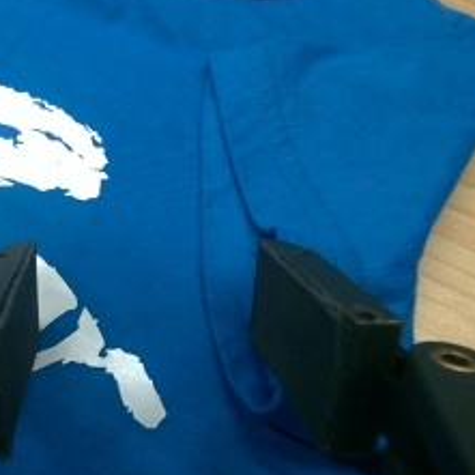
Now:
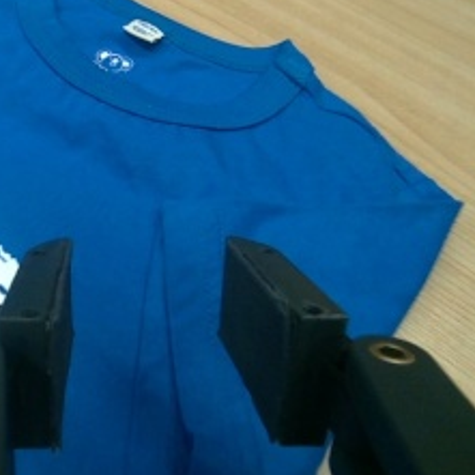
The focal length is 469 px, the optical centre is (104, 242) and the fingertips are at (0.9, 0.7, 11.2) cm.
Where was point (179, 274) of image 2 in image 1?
[234, 111]
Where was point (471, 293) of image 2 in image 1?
out of view
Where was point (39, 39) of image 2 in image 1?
out of view
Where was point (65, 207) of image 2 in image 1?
[108, 68]
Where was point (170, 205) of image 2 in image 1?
[216, 56]
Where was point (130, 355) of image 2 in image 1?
[191, 184]
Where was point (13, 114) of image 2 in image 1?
out of view
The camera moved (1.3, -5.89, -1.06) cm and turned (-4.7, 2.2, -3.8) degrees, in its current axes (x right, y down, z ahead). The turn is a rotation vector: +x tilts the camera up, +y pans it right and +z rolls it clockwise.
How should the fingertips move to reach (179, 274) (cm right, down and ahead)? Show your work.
Match in image 1: (234, 111)
Lens distortion: small
Without the rotation = (234, 111) rotated by (4.7, -2.2, 3.8) degrees = (228, 79)
Parallax in y = 79 − 274 = -195 px
Pixels from centre = 79 − 242 = -163 px
Depth = (focal length × move down − pixels from centre × move ahead) ÷ parallax = (469 × (-5.89) − (-163) × (-1.06)) ÷ (-195) = (-2762.41 − 172.78) ÷ (-195) = -2935.19 ÷ (-195) = 15.1 cm
Right of the camera = (x − centre x) × depth ÷ focal length = (179 − 104) × 15.1 ÷ 469 = 2.4 cm
Down from the camera = (y − centre y) × depth ÷ focal length = (274 − 242) × 15.1 ÷ 469 = 1.0 cm
Offset = (right, down, depth) − fingertips = (2.4, 1.0, 15.1) − (0.9, 0.7, 11.2) = (1.5, 0.3, 3.9) cm
Between the fingers? no
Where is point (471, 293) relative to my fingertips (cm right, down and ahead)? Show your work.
Match in image 1: out of view, so can't triangulate
Depth ≈ 15.9 cm
Right of the camera ≈ 12.6 cm
Down from the camera ≈ 1.7 cm
Offset = (right, down, depth) − fingertips = (12.6, 1.7, 15.9) − (0.9, 0.7, 11.2) = (11.7, 1.0, 4.7) cm
Between the fingers? no
